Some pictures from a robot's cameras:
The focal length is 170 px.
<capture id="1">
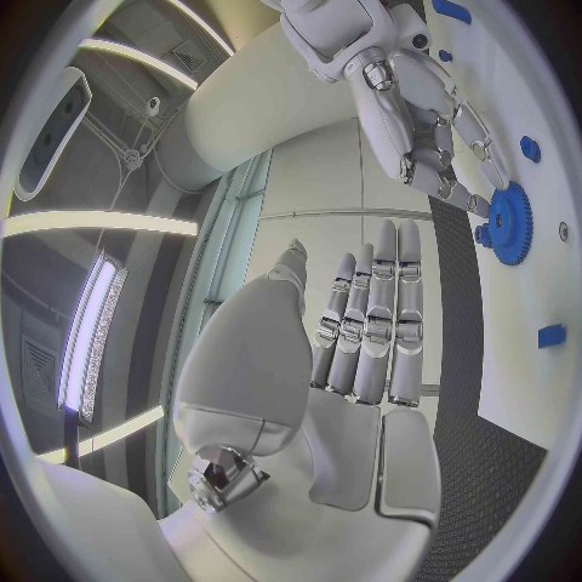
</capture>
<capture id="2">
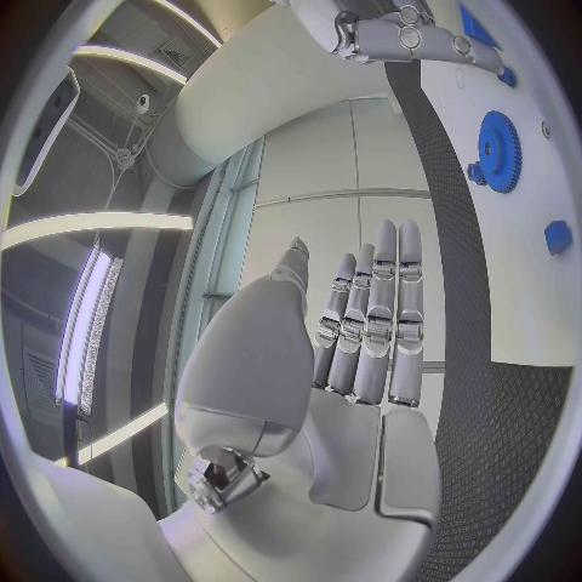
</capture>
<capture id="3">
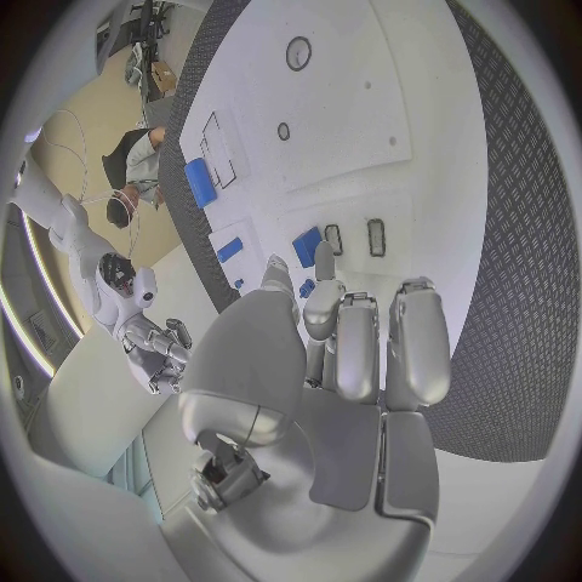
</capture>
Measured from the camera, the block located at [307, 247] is 0.13 m away.
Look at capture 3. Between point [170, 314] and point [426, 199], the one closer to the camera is point [426, 199].
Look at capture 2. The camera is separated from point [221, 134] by 1.04 m.
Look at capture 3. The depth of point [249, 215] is 0.19 m.
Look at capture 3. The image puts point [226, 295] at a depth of 0.43 m.
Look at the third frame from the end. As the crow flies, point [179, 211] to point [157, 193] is 0.31 m.
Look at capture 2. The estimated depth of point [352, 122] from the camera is 1.06 m.
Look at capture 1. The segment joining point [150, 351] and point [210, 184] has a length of 1.59 m.
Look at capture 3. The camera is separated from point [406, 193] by 0.08 m.
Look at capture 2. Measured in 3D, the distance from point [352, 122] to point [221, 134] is 1.10 m.
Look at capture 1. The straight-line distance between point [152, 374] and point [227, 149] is 1.92 m.
